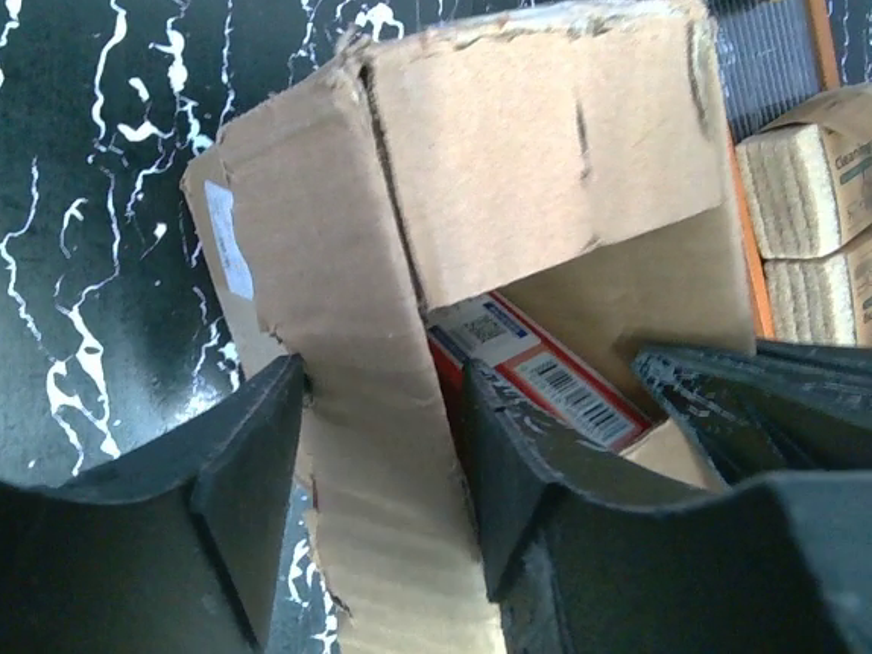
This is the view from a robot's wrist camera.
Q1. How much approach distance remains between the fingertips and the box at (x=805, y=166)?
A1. Approx. 27.2 centimeters.

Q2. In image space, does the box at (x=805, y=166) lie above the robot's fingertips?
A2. Yes.

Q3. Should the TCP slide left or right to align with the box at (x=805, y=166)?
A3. The box at (x=805, y=166)? right.

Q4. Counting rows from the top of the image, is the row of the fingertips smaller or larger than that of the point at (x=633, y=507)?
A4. The row number is smaller for the fingertips.

